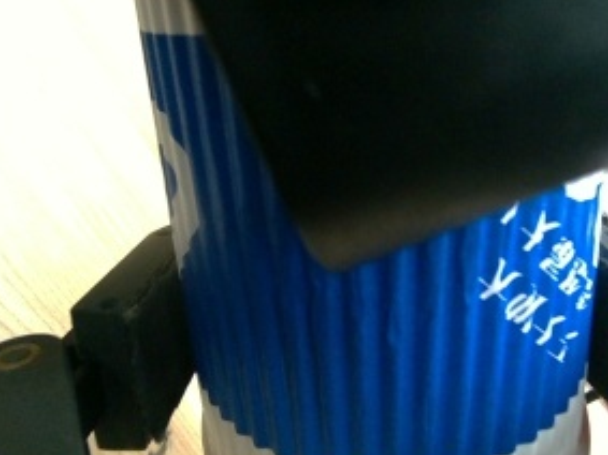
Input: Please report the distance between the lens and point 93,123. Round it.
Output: 0.21 m
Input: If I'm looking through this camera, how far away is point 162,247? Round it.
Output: 0.08 m
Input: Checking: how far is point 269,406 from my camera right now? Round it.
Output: 0.06 m
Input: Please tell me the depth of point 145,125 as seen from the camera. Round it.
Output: 0.23 m
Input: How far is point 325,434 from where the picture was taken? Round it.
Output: 0.06 m
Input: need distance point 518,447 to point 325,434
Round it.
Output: 0.03 m
